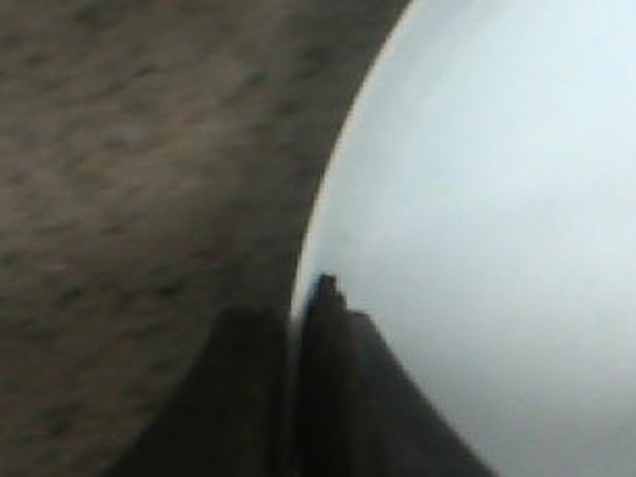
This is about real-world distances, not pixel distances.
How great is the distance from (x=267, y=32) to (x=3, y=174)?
0.043 m

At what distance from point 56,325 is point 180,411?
52 millimetres

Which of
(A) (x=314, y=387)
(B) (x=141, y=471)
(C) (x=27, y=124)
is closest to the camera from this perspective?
(B) (x=141, y=471)

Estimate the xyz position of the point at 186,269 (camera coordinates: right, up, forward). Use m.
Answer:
(-0.019, -0.004, 0.144)

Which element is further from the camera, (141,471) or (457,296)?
(457,296)

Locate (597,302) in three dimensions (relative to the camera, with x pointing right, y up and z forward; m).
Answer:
(0.042, -0.009, 0.154)

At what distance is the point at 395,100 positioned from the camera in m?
0.143

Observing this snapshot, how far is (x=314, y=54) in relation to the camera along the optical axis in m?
0.147

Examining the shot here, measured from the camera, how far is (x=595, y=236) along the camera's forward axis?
0.153 meters

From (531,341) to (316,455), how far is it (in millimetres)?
57

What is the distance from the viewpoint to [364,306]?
0.144 m

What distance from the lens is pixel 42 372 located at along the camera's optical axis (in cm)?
14.1

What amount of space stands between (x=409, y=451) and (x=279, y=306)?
60 millimetres

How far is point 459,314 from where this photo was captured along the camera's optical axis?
14.8 cm

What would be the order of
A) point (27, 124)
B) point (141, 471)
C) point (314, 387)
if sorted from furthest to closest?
point (27, 124), point (314, 387), point (141, 471)

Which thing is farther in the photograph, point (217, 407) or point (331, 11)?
point (331, 11)

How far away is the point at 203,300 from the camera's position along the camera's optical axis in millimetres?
145

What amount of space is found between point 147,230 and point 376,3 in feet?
0.155

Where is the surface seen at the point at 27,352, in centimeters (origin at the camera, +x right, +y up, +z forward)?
(-4.0, -1.6, 14.1)

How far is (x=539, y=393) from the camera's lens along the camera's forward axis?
0.501 feet

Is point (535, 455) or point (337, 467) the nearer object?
point (337, 467)

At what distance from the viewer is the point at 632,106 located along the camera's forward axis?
15.2cm

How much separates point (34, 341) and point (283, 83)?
5.0 cm
